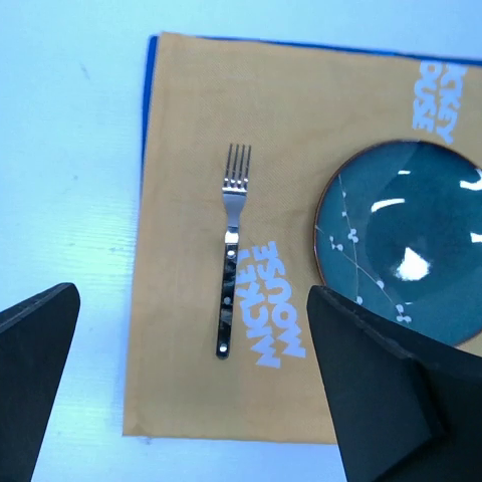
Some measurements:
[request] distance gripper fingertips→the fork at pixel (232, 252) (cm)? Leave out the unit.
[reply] 24.3
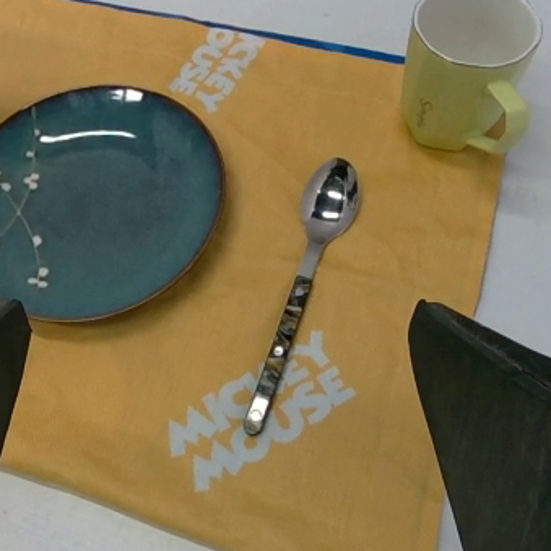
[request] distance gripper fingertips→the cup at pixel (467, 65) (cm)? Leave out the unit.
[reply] 33.0
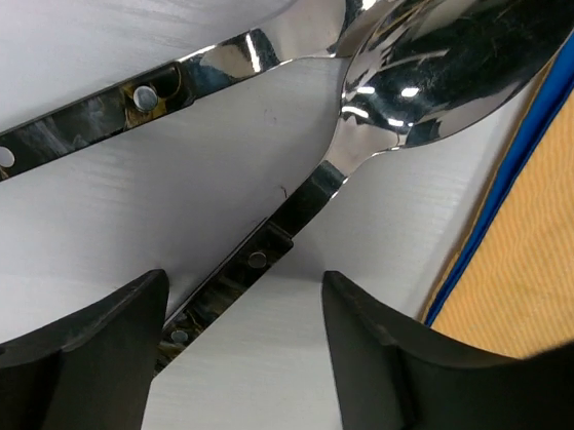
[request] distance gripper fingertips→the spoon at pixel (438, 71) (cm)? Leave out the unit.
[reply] 9.1
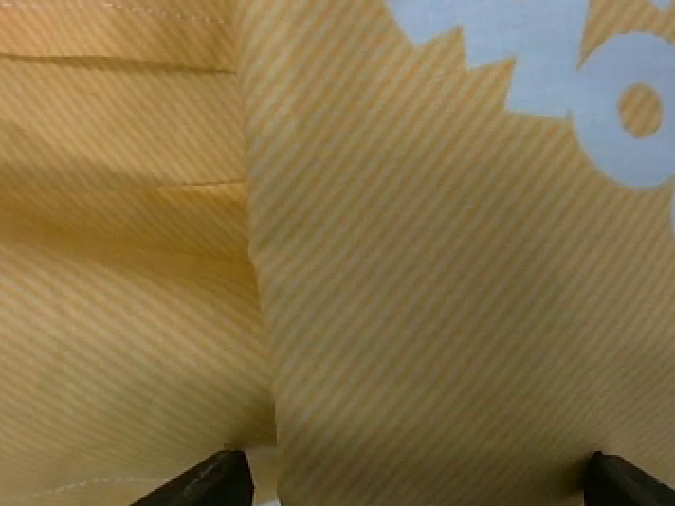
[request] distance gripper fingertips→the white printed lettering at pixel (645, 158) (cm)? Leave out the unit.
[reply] 7.2
